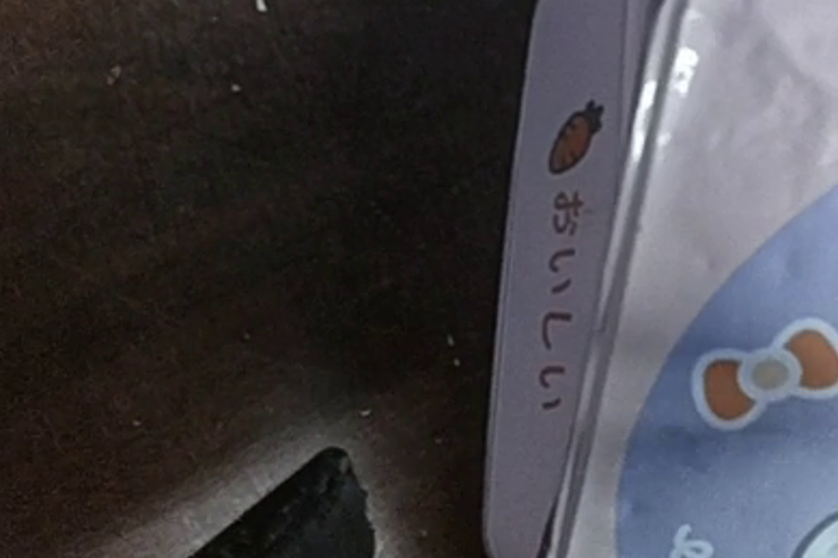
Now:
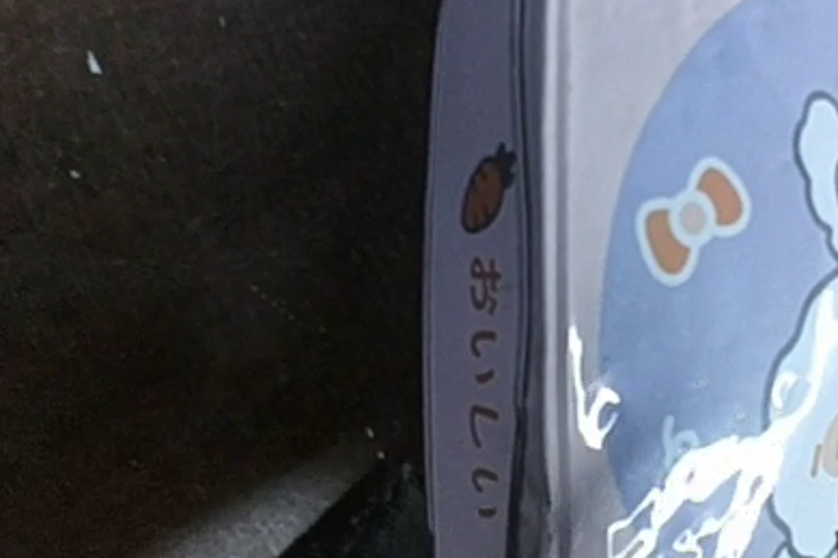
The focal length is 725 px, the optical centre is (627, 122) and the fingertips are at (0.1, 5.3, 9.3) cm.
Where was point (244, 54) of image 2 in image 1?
[381, 15]
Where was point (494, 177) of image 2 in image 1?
[583, 128]
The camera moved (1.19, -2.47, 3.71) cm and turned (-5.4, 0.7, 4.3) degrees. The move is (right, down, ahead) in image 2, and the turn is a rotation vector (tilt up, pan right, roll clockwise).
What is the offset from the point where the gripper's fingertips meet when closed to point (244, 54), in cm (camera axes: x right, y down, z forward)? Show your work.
Same point in image 1: (381, 15)
Lens distortion: too large to triangulate
Depth by eye ≈ 13.5 cm
Right of the camera ≈ -7.9 cm
Down from the camera ≈ -1.4 cm
From the fingertips = (right, down, depth) - fingertips = (-7.9, -1.4, 13.5) - (0.1, 5.3, 9.3) = (-8.0, -6.7, 4.2) cm
Between the fingers? no
